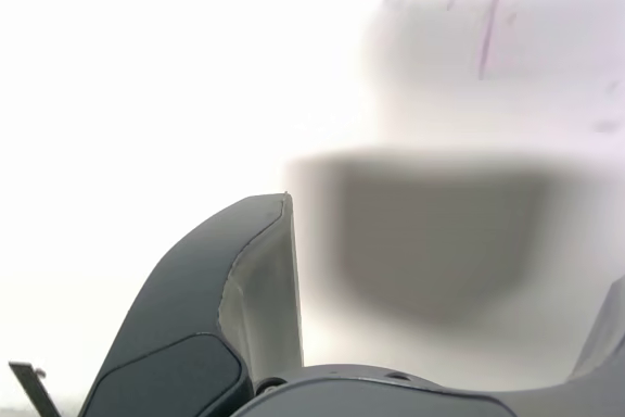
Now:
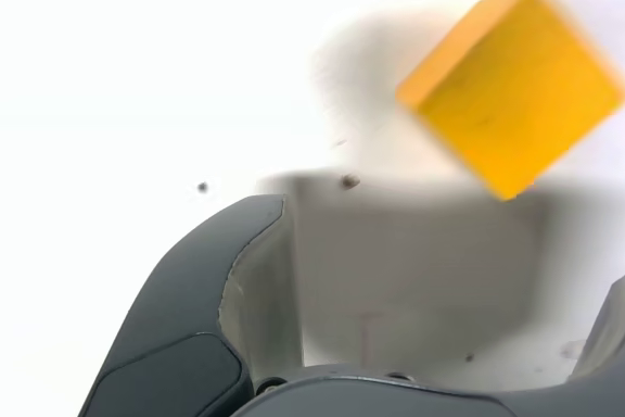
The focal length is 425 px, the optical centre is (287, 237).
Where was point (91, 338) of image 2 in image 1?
out of view
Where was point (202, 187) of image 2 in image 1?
out of view
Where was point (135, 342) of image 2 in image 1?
on the gripper
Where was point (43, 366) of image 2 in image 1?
[89, 22]
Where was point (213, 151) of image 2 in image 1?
out of view
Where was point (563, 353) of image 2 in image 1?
out of view
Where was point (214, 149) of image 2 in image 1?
out of view
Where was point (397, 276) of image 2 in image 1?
out of view
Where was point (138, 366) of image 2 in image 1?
on the gripper
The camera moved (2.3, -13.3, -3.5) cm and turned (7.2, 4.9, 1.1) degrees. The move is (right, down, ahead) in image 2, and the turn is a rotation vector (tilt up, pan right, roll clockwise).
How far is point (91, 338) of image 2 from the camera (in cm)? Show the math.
In image 1: out of view, so can't triangulate
Estimated depth: about 20.5 cm
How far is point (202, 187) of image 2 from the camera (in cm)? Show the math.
In image 1: out of view, so can't triangulate
Estimated depth: about 17.0 cm
